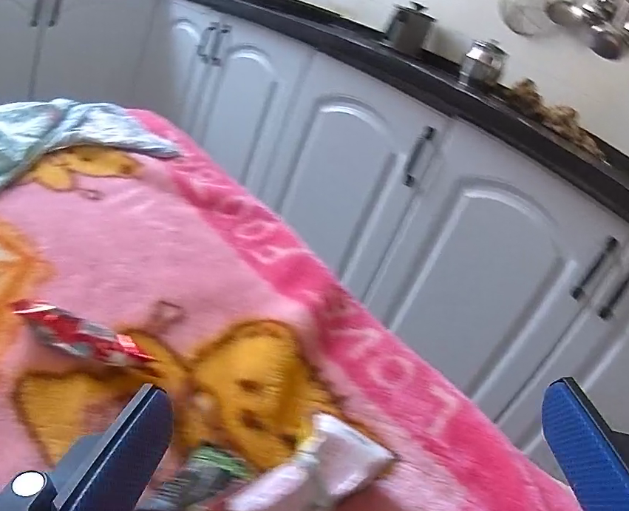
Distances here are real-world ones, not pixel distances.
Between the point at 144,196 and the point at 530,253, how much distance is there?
0.64 meters

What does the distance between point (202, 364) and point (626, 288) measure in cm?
68.4

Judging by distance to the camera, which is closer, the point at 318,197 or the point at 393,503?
the point at 393,503

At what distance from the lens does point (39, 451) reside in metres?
0.19

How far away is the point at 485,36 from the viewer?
1233 millimetres

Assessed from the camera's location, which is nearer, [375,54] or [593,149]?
[375,54]

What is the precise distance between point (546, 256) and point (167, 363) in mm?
678

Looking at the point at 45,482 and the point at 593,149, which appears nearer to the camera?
the point at 45,482

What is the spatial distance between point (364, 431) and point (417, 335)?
0.68 metres

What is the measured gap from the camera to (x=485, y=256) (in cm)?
81.0

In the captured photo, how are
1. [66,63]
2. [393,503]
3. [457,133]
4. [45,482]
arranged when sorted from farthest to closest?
[66,63]
[457,133]
[393,503]
[45,482]

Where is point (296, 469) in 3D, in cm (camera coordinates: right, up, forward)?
(-1.0, -10.4, 20.5)

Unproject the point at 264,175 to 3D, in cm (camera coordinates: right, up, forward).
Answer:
(-13.1, 20.9, 117.7)

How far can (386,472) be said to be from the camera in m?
0.26

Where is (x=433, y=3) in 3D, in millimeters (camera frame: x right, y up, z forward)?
(382, 850, 1323)

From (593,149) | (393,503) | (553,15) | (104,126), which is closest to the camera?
(393,503)

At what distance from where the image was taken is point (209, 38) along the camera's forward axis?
124.7cm

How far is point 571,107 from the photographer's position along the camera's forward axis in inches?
39.20

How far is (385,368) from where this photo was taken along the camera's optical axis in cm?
35.0

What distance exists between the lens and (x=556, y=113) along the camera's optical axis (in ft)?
3.26

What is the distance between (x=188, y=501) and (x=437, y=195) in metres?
0.77

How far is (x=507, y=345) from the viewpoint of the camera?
2.649 feet

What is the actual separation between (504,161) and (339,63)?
436 mm
